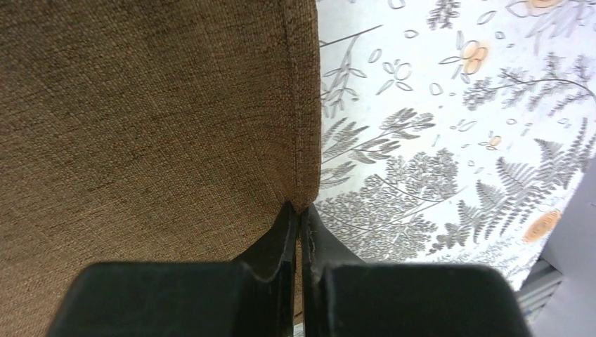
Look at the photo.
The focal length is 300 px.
Could you estimate how far the point at (x=523, y=208) is from the camera?
A. 2 in
B. 10 in
C. 5 in
D. 21 in
Answer: B
Is the point at (x=401, y=82) nearer the camera than the point at (x=292, y=66) is?
A. No
B. Yes
Answer: A
depth of the point at (x=186, y=168)
A. 2 in
B. 9 in
C. 19 in
D. 5 in
Answer: D
Which of the point at (x=303, y=145) and the point at (x=387, y=156) is at the front, depth-wise?
A. the point at (x=303, y=145)
B. the point at (x=387, y=156)
Answer: A
How distant is the point at (x=401, y=82) from the point at (x=303, y=145)?
A. 4 in
B. 1 in
C. 2 in
Answer: C
Looking at this photo, what's the depth of the point at (x=580, y=297)?
A. 15 in
B. 10 in
C. 7 in
Answer: A
